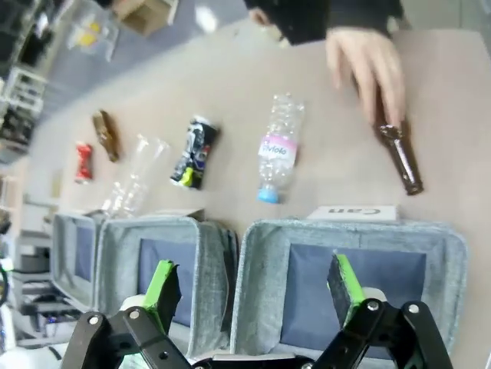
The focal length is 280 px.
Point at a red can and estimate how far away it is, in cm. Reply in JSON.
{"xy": [82, 161], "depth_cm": 72.4}
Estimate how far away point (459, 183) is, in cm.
30.3
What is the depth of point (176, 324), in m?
0.486
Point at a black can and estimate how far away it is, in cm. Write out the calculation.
Location: (195, 152)
Edge pixels: (184, 186), (207, 121)
Span in the image = √((207 − 184)² + (186 − 121)²) = 69 px
Real span ≈ 12.3 cm
Depth = focal length × real span ÷ span in the image = 280 × 12.3 ÷ 69 = 49.9 cm
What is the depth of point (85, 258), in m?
0.699
